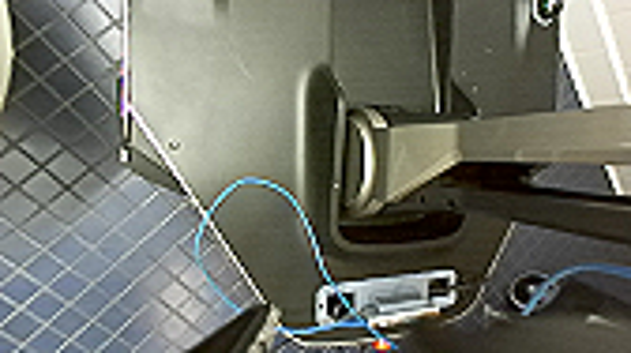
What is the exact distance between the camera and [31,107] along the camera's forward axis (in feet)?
1.844

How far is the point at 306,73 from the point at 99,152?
0.435m

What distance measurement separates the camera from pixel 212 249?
72.2cm

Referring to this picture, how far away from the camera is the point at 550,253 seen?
106.8cm

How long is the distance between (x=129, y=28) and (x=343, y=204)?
0.295 metres

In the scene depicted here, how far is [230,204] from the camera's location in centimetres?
38.1

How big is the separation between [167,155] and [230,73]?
11.6 cm

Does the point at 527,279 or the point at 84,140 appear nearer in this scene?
the point at 84,140

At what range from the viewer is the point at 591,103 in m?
0.984

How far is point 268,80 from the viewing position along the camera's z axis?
0.392 meters

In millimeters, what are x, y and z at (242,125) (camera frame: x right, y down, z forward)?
(-78, -69, 384)

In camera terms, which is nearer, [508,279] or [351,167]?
[351,167]

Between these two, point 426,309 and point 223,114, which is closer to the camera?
point 223,114

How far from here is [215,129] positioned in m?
0.374

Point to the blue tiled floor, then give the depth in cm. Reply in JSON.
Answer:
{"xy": [58, 234], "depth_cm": 60.6}

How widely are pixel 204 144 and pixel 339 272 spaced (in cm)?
23.0

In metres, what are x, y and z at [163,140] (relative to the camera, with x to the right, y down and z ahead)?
(-0.156, -0.048, 0.355)

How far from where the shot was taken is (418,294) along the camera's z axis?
0.478 meters

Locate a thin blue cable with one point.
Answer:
[253,182]
